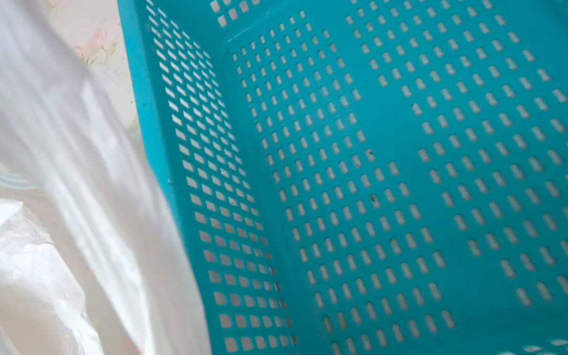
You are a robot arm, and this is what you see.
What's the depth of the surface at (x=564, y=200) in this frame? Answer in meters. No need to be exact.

0.23

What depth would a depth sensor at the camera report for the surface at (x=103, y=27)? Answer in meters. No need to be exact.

0.42

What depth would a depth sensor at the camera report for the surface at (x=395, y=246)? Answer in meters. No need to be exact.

0.24

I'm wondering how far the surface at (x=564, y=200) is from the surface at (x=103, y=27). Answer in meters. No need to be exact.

0.45

